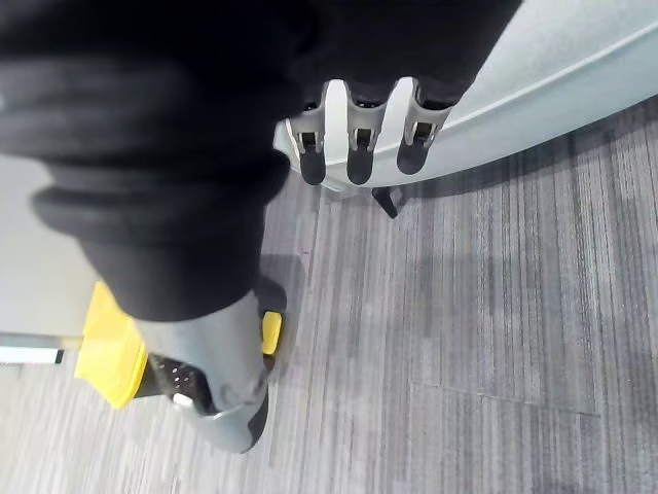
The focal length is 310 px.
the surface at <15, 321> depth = 731 mm
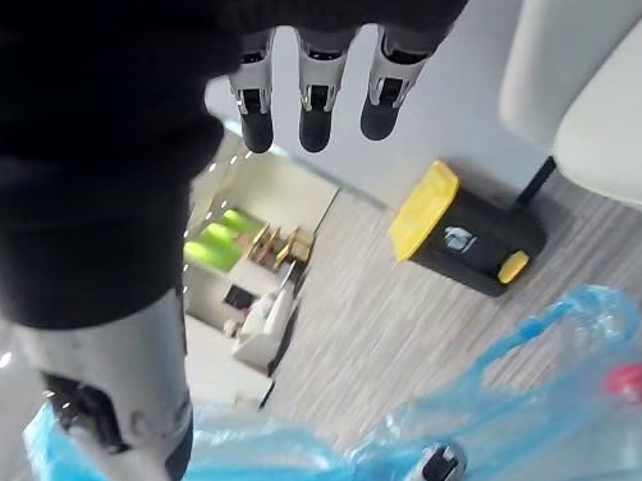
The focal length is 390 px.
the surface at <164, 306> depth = 77 mm
